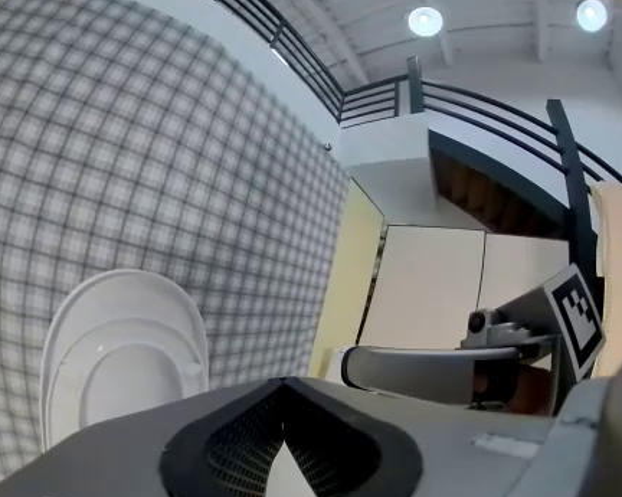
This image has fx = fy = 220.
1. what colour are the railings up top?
Dark grey or black
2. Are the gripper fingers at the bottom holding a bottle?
No, no bottle there.
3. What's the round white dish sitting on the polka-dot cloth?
The cloth under the white dish-like item is checked, not polka-dot.
4. Which object, the spot at (120, 362) or the spot at (100, 343), has more distance to the camera?
Between the spot at (120, 362) and the spot at (100, 343), the object deeper in the scene is the spot at (120, 362).
